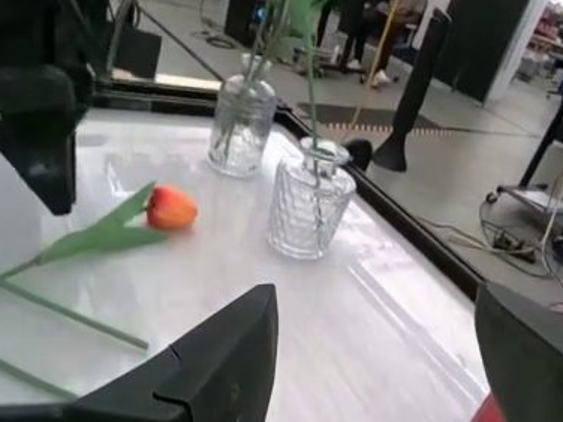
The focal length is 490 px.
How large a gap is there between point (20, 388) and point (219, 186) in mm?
302

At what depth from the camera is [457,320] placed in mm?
428

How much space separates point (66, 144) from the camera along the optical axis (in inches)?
13.20

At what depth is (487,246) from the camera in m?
2.564

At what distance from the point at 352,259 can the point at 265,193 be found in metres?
0.134

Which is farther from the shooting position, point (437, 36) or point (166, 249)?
point (437, 36)

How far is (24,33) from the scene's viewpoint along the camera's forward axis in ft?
1.027

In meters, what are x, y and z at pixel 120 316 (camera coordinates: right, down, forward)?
(-0.109, 0.073, 0.343)

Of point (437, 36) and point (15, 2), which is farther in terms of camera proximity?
point (437, 36)

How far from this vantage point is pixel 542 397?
0.073 m

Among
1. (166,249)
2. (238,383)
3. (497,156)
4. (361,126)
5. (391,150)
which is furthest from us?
(497,156)

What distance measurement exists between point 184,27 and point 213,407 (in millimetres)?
5630

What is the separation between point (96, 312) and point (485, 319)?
0.301 meters

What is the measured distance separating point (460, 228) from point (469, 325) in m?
2.411

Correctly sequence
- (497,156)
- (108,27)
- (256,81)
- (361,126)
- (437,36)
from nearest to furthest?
(108,27)
(256,81)
(437,36)
(361,126)
(497,156)

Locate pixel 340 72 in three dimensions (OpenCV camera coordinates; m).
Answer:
(0.635, -1.461, 5.110)

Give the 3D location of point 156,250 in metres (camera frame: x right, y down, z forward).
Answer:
(-0.103, 0.033, 0.416)

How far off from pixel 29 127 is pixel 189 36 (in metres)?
4.948

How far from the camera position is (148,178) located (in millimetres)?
519

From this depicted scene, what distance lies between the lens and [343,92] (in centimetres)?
456.6

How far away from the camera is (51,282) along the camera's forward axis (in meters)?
0.357

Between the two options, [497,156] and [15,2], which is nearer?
[15,2]

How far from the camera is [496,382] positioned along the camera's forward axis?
0.090 m
